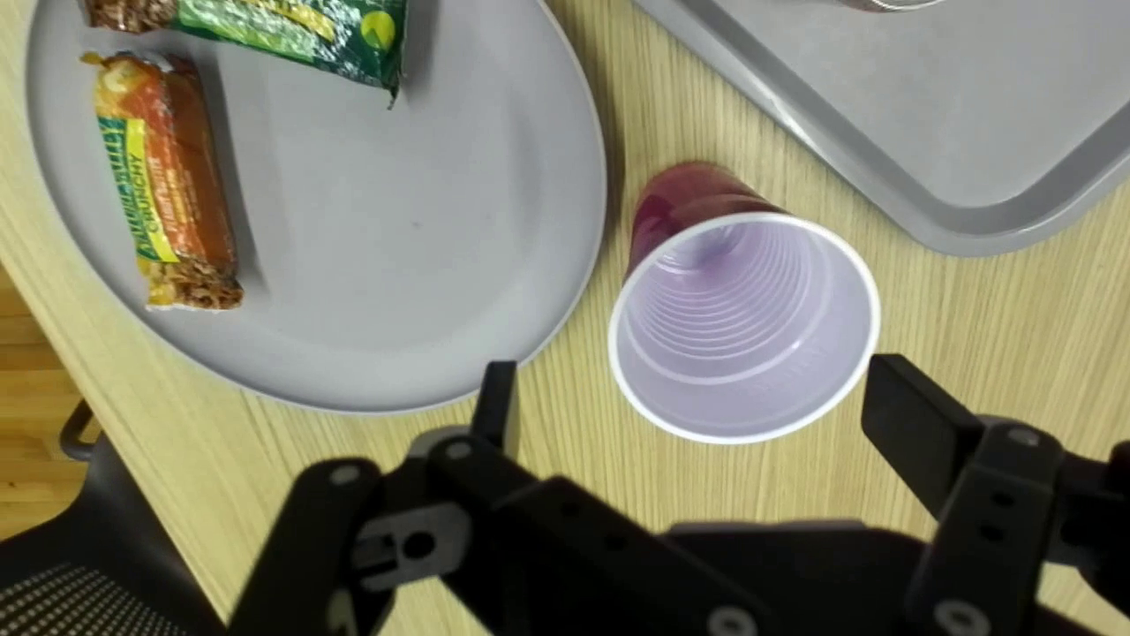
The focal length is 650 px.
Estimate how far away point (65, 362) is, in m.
0.370
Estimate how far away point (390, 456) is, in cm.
40.3
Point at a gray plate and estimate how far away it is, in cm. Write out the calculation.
Position in the image: (389, 238)
Opposite edges: (56, 207), (605, 207)
Size in the image = 605 − 56 = 549 px
Physical size ≈ 26.2 cm
Depth = focal length × physical size / size in the image = 650 × 26.2 / 549 = 31.0 cm
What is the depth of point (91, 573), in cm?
73.4
